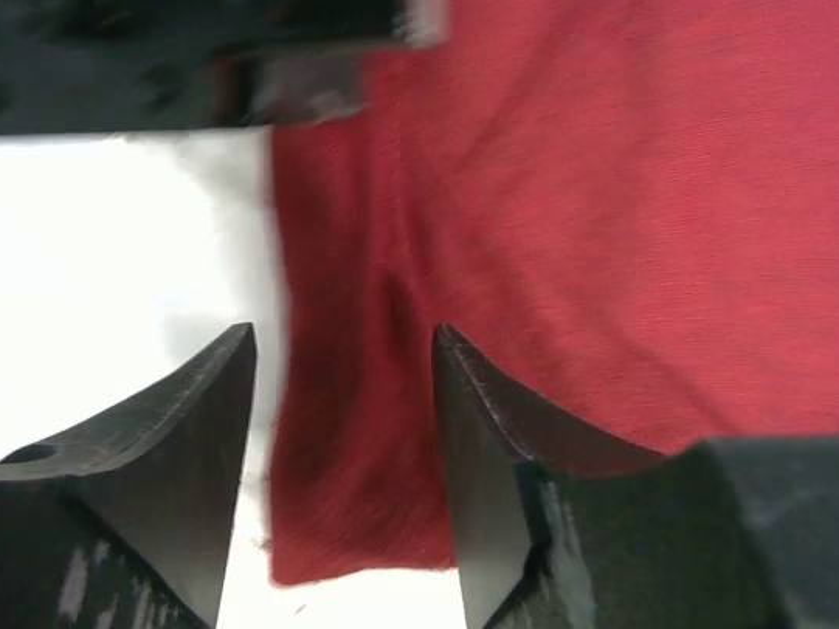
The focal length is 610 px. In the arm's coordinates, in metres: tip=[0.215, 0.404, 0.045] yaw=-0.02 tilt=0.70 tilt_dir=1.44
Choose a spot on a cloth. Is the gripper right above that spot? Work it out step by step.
Cloth: at (605, 183)
Where the gripper would land: (336, 310)
Gap right in the image ≈ 0.078 m
Gap up in the image ≈ 0.036 m
Image right, in the arm's axes = (cos(yaw), sin(yaw)) = (cos(-0.02), sin(-0.02)) = (1.000, -0.020)
Image up, in the arm's axes = (-sin(yaw), cos(yaw)) = (0.020, 1.000)
Move = gap right · image right + gap up · image up = 0.078 · (1.000, -0.020) + 0.036 · (0.020, 1.000) = (0.079, 0.034) m
Target = tip + move = (0.215, 0.404) + (0.079, 0.034) = (0.294, 0.438) m
Length of the move = √(0.079² + 0.034²) = 0.086 m
Lined up (within 0.02 m)? 0.086 ≥ 0.02, so no
